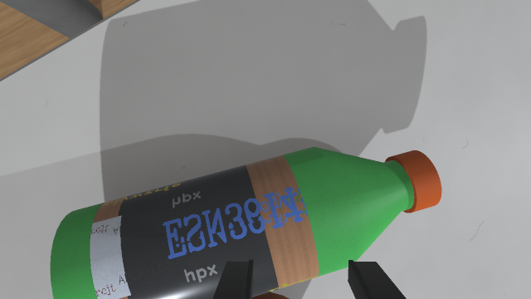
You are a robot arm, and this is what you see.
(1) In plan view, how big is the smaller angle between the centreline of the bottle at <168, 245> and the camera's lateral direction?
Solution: 14 degrees
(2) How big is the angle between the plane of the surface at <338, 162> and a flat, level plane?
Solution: 62 degrees
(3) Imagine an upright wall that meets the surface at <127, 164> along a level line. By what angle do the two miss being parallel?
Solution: 90 degrees
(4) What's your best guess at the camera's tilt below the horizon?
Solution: 81 degrees
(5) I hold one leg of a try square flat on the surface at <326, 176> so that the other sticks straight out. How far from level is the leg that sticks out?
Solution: 48 degrees
